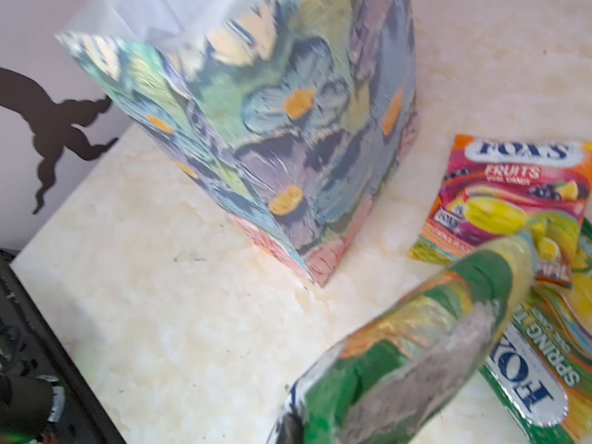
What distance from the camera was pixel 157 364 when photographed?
1.324ft

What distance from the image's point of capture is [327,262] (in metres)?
0.35

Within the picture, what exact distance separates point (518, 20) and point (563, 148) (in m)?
0.22

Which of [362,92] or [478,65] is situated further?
[478,65]

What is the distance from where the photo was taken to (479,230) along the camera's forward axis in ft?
1.05

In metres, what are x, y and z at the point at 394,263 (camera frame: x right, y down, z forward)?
(0.101, 0.040, 0.366)

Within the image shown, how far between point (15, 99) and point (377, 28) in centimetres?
58.2

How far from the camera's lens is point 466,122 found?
41.0 cm

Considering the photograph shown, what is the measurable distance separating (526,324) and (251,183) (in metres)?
0.24

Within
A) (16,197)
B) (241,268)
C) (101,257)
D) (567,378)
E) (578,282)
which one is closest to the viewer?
(567,378)

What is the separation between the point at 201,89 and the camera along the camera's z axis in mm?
175

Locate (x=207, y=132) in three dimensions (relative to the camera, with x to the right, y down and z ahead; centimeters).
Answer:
(-5.0, -4.7, 20.2)

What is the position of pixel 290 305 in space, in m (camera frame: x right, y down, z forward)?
(-0.006, 0.083, 0.383)

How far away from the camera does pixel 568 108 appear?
0.38 meters

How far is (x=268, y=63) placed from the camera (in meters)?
0.18

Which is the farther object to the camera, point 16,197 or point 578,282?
point 16,197

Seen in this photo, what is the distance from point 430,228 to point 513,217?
71mm

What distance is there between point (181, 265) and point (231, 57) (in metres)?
0.33

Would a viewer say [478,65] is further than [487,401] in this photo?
Yes

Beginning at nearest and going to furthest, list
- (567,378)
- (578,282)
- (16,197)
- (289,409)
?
(289,409) → (567,378) → (578,282) → (16,197)

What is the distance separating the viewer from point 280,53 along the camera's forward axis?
0.18m

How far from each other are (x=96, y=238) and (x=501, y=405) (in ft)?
1.73

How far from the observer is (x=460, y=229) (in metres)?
0.33
